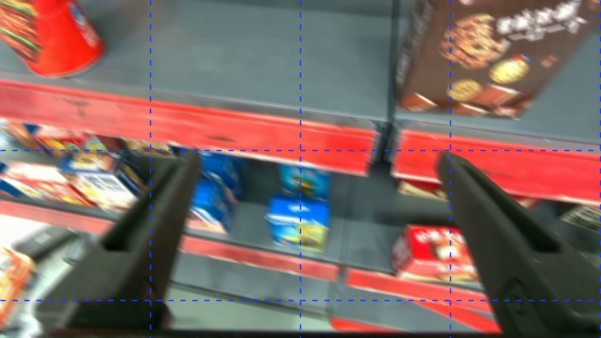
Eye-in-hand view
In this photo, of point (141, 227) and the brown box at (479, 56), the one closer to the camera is point (141, 227).
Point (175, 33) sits 32.0 cm from the camera.
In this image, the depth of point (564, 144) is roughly 22.0 cm.
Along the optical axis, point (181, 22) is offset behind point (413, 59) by 12.3 cm.
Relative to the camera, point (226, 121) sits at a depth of 26.7 cm.
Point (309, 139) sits 25.9 cm from the camera.
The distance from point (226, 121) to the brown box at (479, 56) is 19.4 cm.
